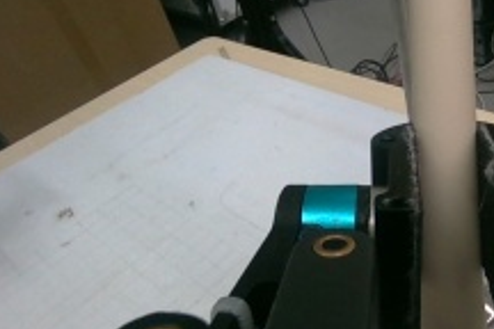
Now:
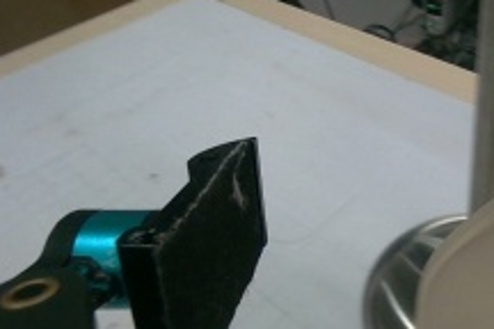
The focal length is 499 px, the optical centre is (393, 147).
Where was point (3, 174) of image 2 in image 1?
[74, 214]
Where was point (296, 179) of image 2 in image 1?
hidden
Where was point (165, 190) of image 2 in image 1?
[203, 213]
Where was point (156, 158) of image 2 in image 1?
[192, 190]
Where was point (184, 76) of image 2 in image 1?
[205, 124]
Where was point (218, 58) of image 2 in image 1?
[231, 107]
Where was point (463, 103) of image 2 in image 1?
hidden
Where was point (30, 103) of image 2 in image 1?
[85, 158]
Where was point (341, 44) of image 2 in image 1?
[331, 85]
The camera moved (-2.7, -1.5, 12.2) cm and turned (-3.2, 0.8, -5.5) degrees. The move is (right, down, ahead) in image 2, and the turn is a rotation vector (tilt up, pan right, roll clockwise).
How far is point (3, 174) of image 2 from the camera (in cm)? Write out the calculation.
Same point in image 1: (74, 214)
Lens distortion: small
With the camera's turn undone = (74, 214) rotated by (3.2, -0.8, 5.5) degrees = (62, 155)
Shift in x = 62 - 3 = 59 px
Pixels from centre = 62 - 393 = -331 px
Depth = (focal length * move right - pixels from centre * move ahead) / shift = (499 * (-2.7) - (-331) * 12.2) / 59 = (-1347.3 - (-4038.2)) / 59 = 2690.9 / 59 = 45.6 cm
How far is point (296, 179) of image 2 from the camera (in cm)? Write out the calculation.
Same point in image 1: hidden, so can't triangulate
Depth by eye ≈ 42.2 cm
